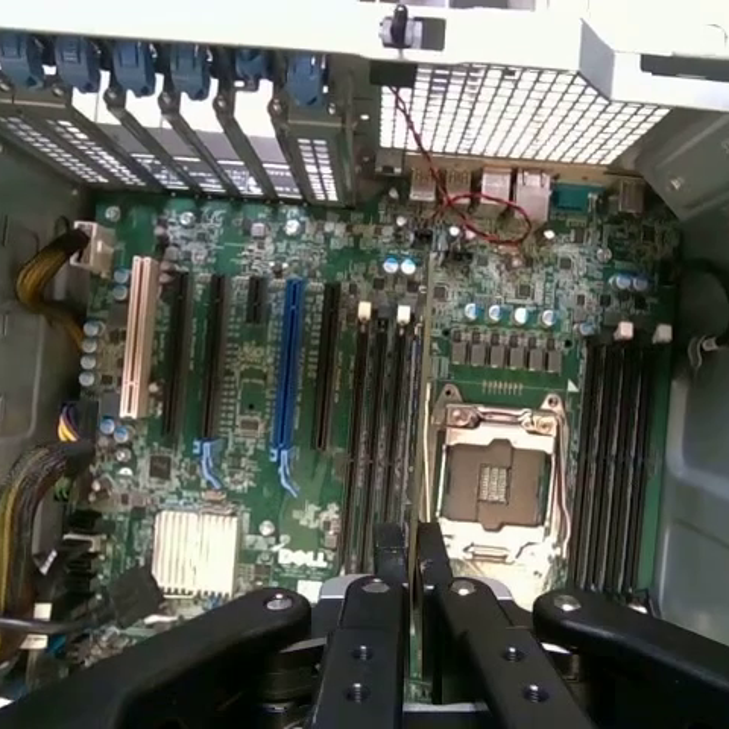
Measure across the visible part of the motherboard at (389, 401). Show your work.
Real size ~ 26.2 cm
Opposite edges: (100, 408), (584, 397)
Apparent size = sqrt((584 - 100)**2 + (408 - 397)**2) = 484 px
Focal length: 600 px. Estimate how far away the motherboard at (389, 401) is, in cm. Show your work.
Depth = focal length * real size / apparent size = 600 * 26.2 / 484 = 32.5 cm
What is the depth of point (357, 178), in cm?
31.3
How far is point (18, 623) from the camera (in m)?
0.246
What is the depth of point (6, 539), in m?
0.245
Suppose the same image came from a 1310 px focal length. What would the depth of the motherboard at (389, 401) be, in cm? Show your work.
Depth = focal length * real size / apparent size = 1310 * 26.2 / 484 = 70.9 cm
